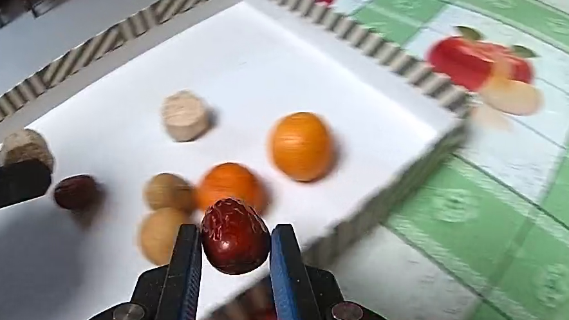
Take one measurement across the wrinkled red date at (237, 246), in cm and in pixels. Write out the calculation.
Real size ≈ 2.4 cm
Opposite edges: (222, 199), (247, 273)
Apparent size = √((247 - 222)² + (273 - 199)²) = 78 px
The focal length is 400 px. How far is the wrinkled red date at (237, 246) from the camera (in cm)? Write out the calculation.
Distance from the camera = focal length · real size / apparent size = 400 · 2.4 / 78 = 12.3 cm
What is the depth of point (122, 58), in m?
0.303
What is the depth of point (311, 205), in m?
0.192
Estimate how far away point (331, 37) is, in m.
0.248
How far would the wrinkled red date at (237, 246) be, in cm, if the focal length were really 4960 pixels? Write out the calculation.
Distance from the camera = focal length · real size / apparent size = 4960 · 2.4 / 78 = 152.6 cm
